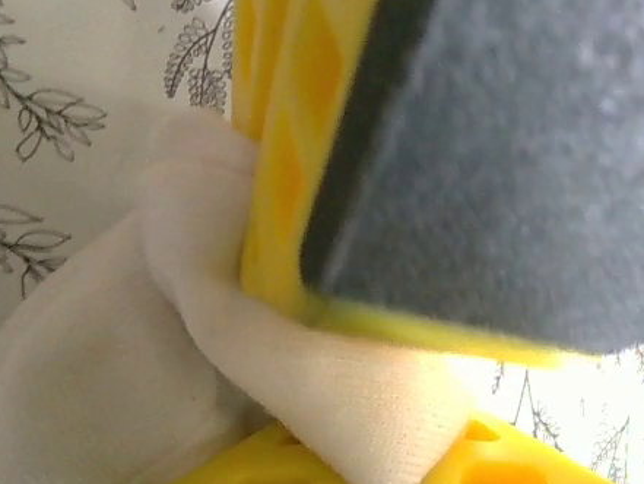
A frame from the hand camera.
Question: does the camera sit more than 20 cm from the fabric seen at (91, 379)
(Y/N)
Answer: N

Question: I want to know how far the spot at (3, 285) is from the camera. I need it in centimetres. Roughly is fine.
Answer: about 9 cm

Question: how far apart the spot at (121, 416) and the spot at (3, 285)
I need it in centimetres. Roughly is fine.
Answer: about 3 cm

Question: Work out how far the spot at (126, 209) is from the camera's viewpoint. I need it in centimetres. Roughly is fine.
Answer: about 10 cm

Question: From the camera's point of view, is the spot at (121, 416) more than 6 cm away? (Y/N)
Answer: Y

